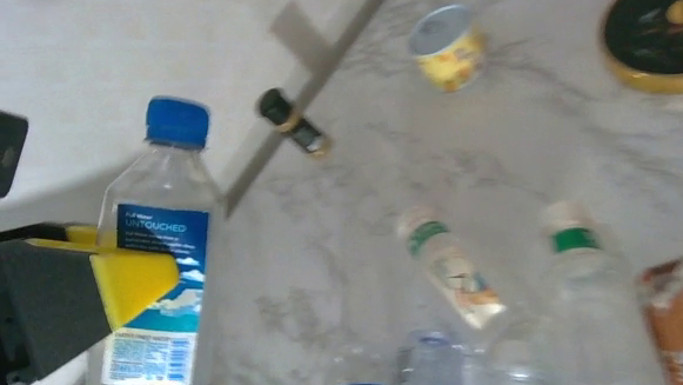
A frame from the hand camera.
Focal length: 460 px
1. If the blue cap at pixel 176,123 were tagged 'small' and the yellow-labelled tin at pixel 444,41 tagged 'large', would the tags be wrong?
No.
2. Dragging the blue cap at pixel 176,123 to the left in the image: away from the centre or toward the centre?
Away from the centre.
